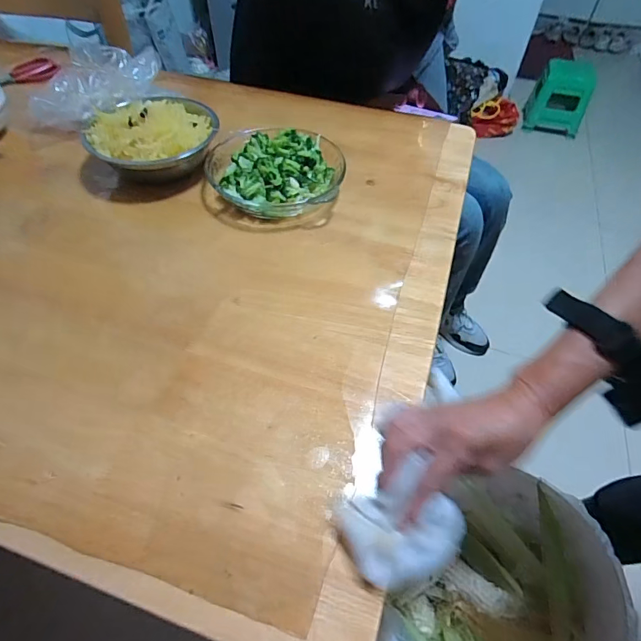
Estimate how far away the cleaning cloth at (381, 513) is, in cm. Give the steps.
Edges: (354, 565), (455, 503)
Actual span ≈ 9.0 cm
Apparent span = √((455 − 354)² + (565 − 503)²) = 119 px
Focal length ≈ 420 px
Depth = focal length × actual span ÷ apparent span = 420 × 9.0 ÷ 119 = 31.8 cm
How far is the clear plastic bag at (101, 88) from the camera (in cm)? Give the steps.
Edges: (30, 116), (154, 51)
Actual span ≈ 23.6 cm
Apparent span = √((154 − 30)² + (116 − 51)²) = 140 px
Depth = focal length × actual span ÷ apparent span = 420 × 23.6 ÷ 140 = 70.8 cm
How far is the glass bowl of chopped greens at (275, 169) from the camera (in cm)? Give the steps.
Edges: (204, 174), (345, 174)
Actual span ≈ 19.7 cm
Apparent span = 345 − 204 = 141 px
Depth = focal length × actual span ÷ apparent span = 420 × 19.7 ÷ 141 = 58.7 cm
